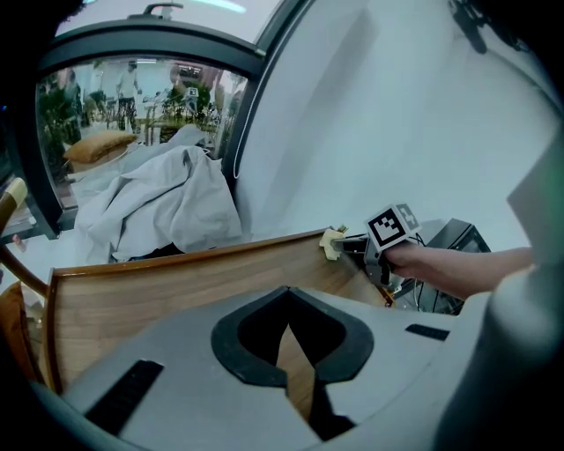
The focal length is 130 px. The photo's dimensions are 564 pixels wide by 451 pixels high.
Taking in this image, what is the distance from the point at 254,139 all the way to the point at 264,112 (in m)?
0.098

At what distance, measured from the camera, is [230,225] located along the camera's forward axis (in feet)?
1.182

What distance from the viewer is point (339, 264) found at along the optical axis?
30.9cm

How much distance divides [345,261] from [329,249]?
0.060 meters

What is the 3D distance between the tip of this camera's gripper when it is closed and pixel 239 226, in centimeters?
31.1

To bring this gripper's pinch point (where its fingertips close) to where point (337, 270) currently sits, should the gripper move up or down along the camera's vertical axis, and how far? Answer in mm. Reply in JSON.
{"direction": "down", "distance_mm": 60}

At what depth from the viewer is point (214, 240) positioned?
1.122 ft

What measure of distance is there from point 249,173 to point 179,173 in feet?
0.776

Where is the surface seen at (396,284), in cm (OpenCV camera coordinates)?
(22.7, 12.4, 20.9)

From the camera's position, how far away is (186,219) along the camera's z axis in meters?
0.281

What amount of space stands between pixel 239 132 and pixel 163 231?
16.77 inches

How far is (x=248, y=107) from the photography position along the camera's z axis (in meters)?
0.374

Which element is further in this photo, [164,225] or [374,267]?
[164,225]

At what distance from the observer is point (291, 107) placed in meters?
0.280

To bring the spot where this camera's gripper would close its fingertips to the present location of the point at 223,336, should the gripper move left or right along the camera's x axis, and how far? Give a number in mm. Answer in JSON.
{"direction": "left", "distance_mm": 35}

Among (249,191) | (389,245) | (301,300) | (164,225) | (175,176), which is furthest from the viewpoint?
(249,191)

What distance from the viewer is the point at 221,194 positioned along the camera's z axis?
33.5 centimetres

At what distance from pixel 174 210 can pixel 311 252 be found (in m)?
0.368

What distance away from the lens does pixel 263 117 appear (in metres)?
0.360

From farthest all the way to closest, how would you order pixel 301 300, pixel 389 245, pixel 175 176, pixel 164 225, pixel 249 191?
1. pixel 249 191
2. pixel 175 176
3. pixel 164 225
4. pixel 389 245
5. pixel 301 300

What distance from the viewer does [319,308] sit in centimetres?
7.0

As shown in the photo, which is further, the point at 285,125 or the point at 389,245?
the point at 285,125

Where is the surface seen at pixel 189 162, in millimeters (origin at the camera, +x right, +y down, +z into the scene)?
(-287, -183, 330)

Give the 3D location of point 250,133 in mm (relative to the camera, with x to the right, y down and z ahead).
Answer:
(-121, -323, 418)

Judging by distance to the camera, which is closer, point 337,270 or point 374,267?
point 374,267

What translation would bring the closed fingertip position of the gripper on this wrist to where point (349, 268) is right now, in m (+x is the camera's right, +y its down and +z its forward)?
(0.159, 0.063, 0.204)
